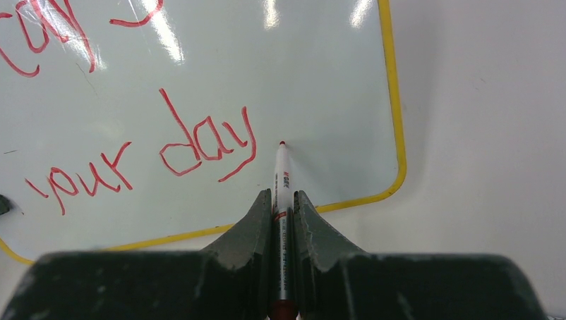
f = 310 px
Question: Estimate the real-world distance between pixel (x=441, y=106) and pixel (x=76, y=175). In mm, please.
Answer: Estimated: 313 millimetres.

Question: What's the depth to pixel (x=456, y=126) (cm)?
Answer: About 26.8 centimetres.

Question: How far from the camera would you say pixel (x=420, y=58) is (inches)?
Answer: Roughly 12.1 inches.

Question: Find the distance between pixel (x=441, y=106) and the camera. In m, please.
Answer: It's roughly 0.280 metres from the lens.

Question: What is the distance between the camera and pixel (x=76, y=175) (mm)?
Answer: Somewhere near 230 millimetres.

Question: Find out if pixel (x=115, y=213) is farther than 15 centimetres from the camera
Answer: yep

